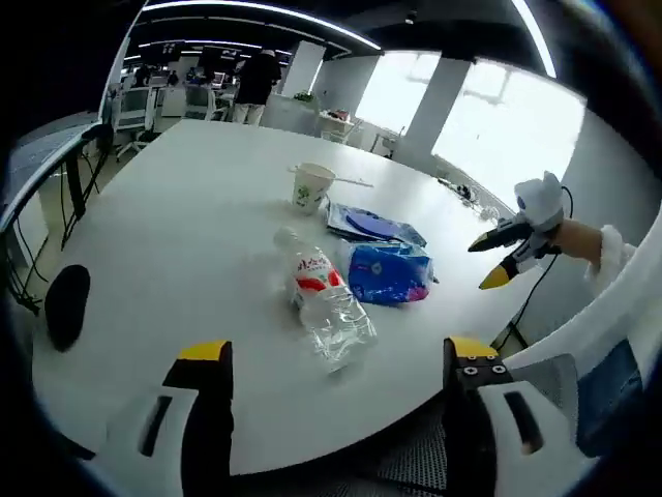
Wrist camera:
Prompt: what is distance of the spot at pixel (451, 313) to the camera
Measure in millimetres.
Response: That's 331 millimetres.

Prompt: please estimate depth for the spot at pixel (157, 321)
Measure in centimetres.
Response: Estimated at 15.2 centimetres.

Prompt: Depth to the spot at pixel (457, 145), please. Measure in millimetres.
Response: Depth: 2342 millimetres.

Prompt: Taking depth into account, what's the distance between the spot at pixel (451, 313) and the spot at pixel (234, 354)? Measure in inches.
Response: They're about 13.2 inches apart.

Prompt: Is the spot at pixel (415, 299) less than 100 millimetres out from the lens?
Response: No.

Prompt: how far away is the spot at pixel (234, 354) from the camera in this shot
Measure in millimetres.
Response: 169 millimetres, roughly.

